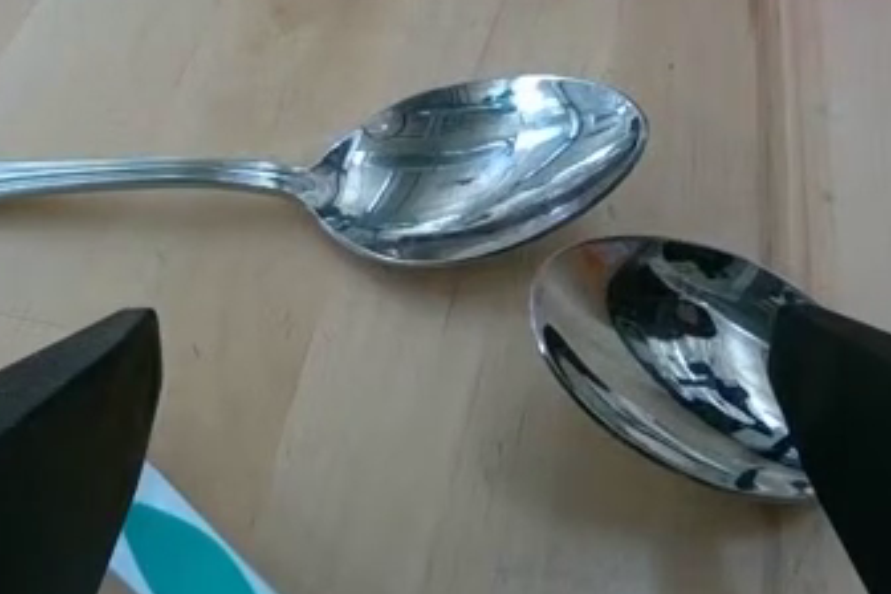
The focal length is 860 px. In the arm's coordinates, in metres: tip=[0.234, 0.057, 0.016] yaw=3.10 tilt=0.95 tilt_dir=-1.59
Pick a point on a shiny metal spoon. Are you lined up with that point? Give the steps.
Shiny metal spoon: pixel (483, 160)
Going straight down, the gripper lands at: (461, 439)
Error right in the picture ≈ 0.006 m
Error up in the picture ≈ 0.043 m
Picture right, in the arm's axes = (cos(yaw), sin(yaw)) = (cos(3.10), sin(3.10)) = (-0.999, 0.042)
Picture up, in the arm's axes = (-sin(yaw), cos(yaw)) = (-0.042, -0.999)
Move = error right · picture right + error up · picture up = 0.006 · (-0.999, 0.042) + 0.043 · (-0.042, -0.999) = (-0.008, -0.043) m
Target = tip + move = (0.234, 0.057) + (-0.008, -0.043) = (0.226, 0.014) m
Distance to move = √((-0.008)² + (-0.043)²) = 0.044 m
Lined up (within 0.02 m)? 0.044 ≥ 0.02, so no
